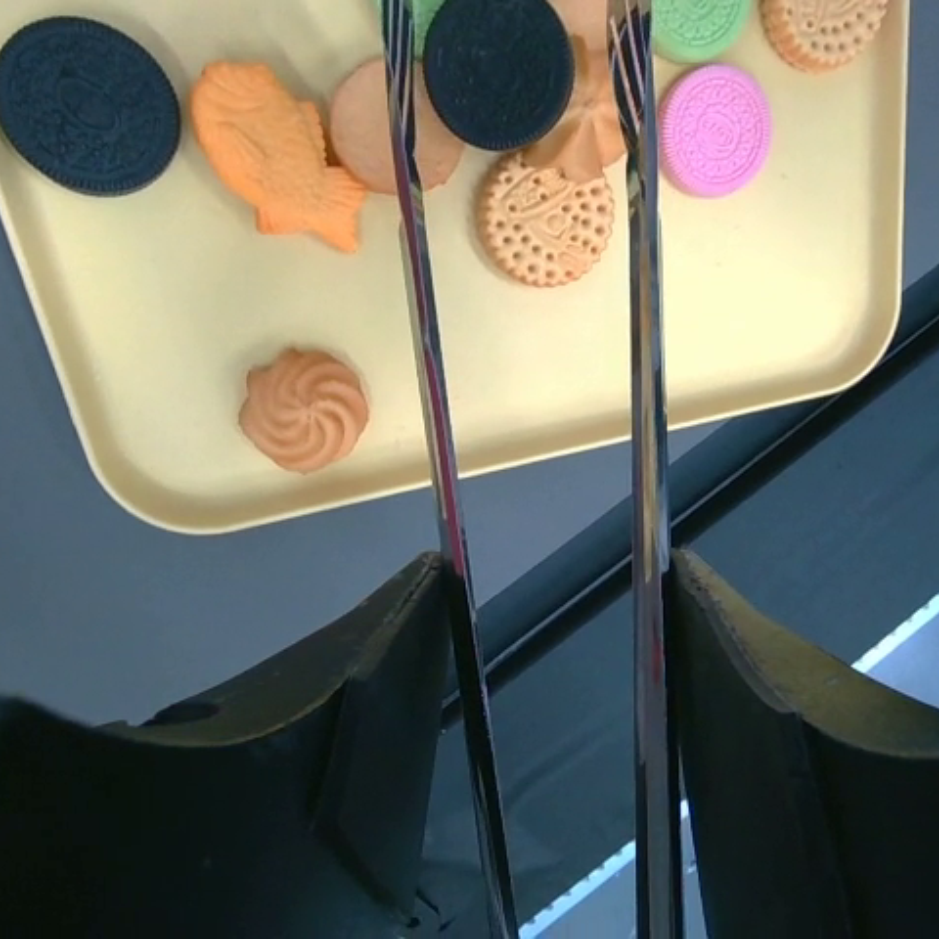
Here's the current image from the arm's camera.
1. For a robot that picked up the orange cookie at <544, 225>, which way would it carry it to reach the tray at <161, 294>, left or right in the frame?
left
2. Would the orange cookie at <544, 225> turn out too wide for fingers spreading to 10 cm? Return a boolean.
false
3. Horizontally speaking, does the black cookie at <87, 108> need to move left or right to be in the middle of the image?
right
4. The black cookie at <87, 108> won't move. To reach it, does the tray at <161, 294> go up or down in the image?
up
